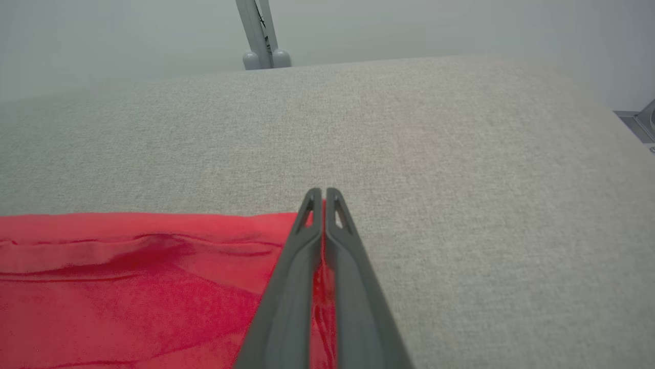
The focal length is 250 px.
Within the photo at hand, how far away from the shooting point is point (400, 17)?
1.633 ft

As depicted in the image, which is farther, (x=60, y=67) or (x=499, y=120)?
(x=60, y=67)

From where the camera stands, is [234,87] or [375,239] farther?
[234,87]

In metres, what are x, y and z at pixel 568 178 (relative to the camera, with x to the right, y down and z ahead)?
(0.189, -0.002, 0.187)

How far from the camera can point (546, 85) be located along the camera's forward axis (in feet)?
0.85

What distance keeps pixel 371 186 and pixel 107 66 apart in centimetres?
74.3

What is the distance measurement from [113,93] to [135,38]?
33.9 cm

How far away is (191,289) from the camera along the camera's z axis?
0.499ft

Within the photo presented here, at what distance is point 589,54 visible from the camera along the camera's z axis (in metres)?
0.52

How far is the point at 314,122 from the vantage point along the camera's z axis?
0.23 m

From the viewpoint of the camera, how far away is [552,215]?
169 mm

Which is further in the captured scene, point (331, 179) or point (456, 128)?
point (456, 128)

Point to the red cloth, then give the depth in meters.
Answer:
[153,286], 0.154 meters

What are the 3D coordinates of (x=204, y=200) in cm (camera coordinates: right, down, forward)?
(-9.2, 1.5, 18.9)

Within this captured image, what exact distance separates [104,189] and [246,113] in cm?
13.8

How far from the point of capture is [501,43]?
52.2cm

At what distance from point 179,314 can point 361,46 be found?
0.58 metres

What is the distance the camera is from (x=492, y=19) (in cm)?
48.7
